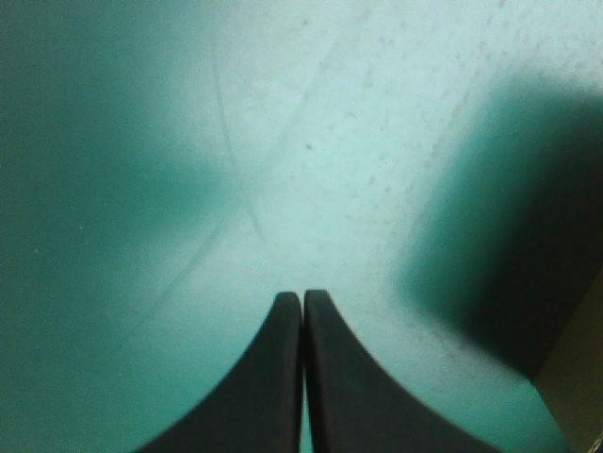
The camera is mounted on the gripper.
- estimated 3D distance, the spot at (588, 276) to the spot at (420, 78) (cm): 16.0
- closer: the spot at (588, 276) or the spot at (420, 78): spot at (420, 78)
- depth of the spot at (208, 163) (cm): 19.3
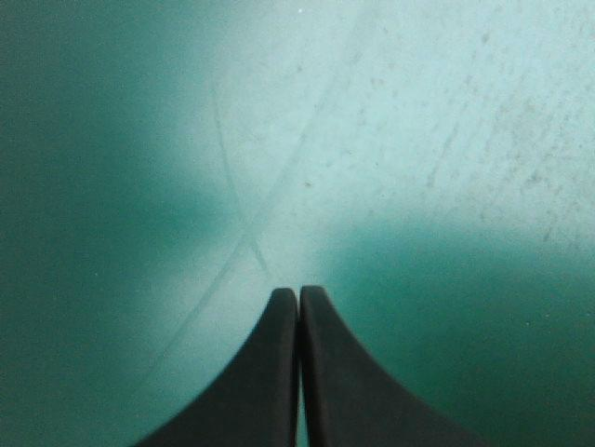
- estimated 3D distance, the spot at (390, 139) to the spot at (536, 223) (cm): 10.1
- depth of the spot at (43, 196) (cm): 18.2
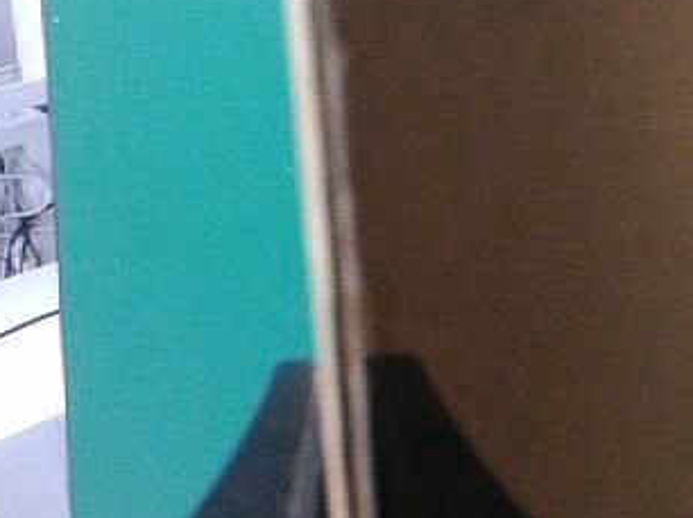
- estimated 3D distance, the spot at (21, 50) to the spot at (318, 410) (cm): 203.7
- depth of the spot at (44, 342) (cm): 174.0
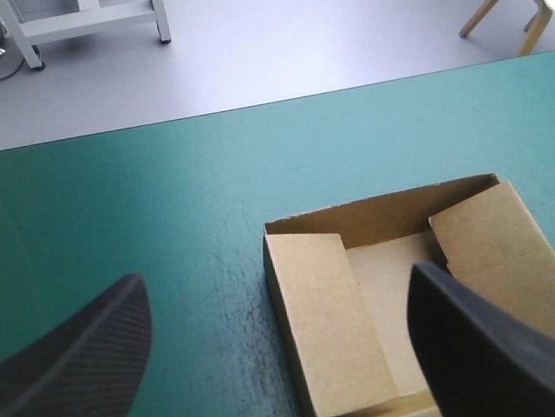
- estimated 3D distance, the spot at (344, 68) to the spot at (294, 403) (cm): 169.3
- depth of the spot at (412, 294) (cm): 11.6
